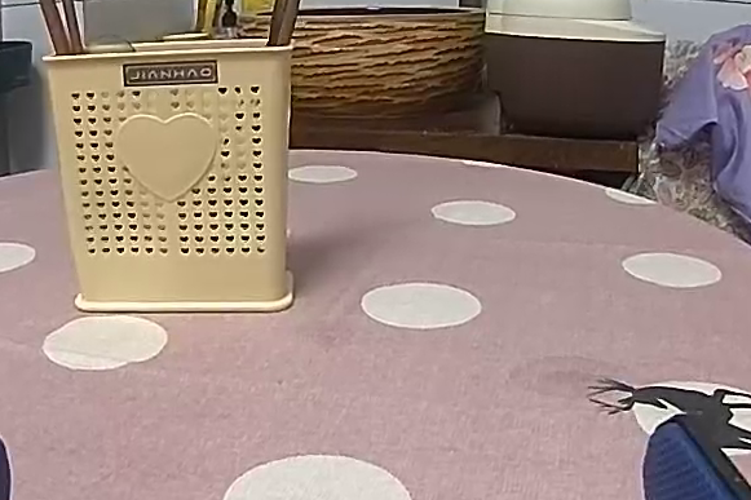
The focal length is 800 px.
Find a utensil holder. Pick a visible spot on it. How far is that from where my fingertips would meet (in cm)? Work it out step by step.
Where the fingertips would meet: pixel (332, 417), depth ≈ 12.9 cm
Utensil holder: pixel (173, 181), depth ≈ 44.6 cm
Ahead = object depth - fingertip depth = 44.6 - 12.9 = 31.7 cm
Right of the fingertips ≈ -8.7 cm
Down from the fingertips ≈ -4.6 cm
Total distance = sqrt(ahead^2 + right^2 + down^2) = sqrt(31.7^2 + (-8.7)^2 + (-4.6)^2) = 33.2 cm
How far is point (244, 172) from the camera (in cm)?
44.7
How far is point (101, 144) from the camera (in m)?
0.439
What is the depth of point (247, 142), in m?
0.441
